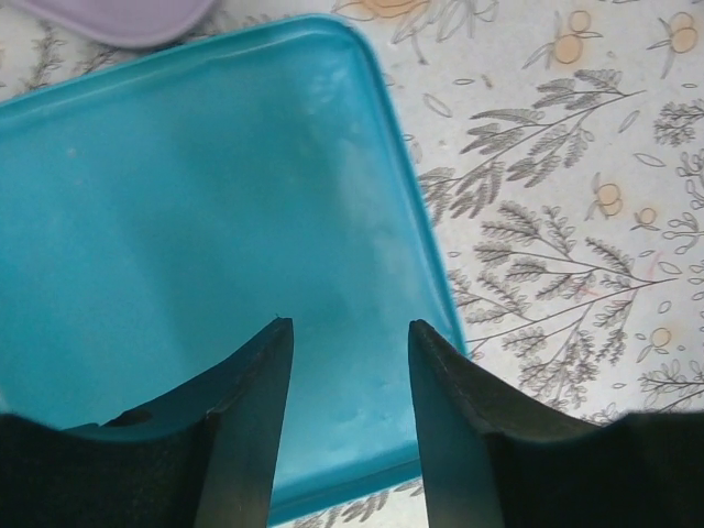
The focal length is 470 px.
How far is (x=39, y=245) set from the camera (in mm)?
179

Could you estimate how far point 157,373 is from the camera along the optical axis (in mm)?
191

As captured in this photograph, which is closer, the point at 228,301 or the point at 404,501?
the point at 228,301

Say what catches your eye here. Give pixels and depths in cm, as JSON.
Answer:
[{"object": "teal lid", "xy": [164, 220], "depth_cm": 18.0}]

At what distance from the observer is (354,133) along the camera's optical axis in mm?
180

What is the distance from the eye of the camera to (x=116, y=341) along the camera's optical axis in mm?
187

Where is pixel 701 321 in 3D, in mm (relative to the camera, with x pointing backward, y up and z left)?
(-205, -26, -155)

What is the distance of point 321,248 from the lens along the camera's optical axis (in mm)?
186

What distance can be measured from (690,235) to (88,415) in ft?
0.86

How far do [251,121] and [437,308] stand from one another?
4.06 inches

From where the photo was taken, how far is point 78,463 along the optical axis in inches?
1.56

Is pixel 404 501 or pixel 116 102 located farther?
pixel 404 501

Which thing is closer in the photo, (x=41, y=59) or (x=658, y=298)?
(x=41, y=59)

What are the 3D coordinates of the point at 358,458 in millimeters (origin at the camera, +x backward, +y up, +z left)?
(-203, -84, -3)

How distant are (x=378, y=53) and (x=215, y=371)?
0.440 feet

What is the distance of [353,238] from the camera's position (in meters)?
0.19

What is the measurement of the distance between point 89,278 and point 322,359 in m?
0.10

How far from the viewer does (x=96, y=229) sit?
17.9 cm
